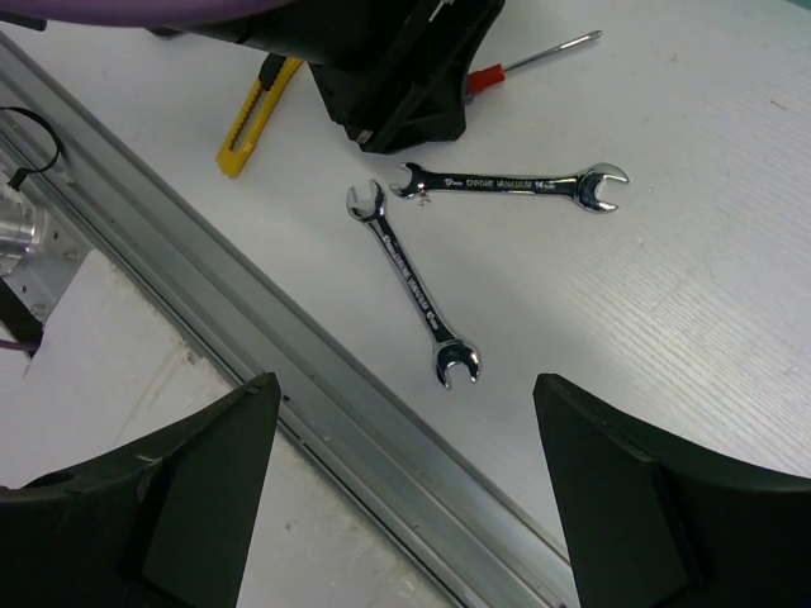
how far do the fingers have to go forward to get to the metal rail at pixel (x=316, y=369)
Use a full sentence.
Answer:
The gripper's remaining advance to be level with the metal rail at pixel (x=316, y=369) is 128 millimeters.
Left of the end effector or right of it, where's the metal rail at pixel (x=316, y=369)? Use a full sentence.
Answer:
In the photo, the metal rail at pixel (x=316, y=369) is found to the left of the gripper.
